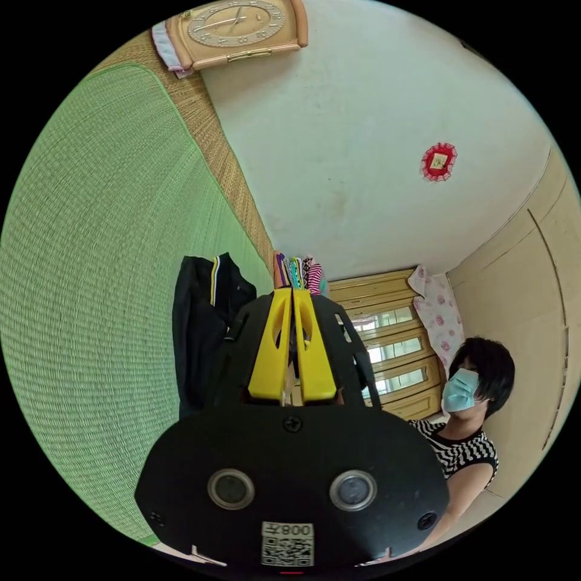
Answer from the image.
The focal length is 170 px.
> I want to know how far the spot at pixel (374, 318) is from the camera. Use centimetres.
I'd estimate 156.5 centimeters.
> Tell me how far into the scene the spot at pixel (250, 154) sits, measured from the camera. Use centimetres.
47.3 centimeters from the camera.
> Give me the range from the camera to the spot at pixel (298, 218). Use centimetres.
Depth: 84.4 centimeters.
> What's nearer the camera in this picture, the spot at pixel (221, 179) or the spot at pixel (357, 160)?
I'd say the spot at pixel (221, 179).
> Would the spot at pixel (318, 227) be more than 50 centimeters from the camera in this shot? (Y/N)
Y
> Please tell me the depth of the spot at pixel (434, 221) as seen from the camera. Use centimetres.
Approximately 91.7 centimeters.
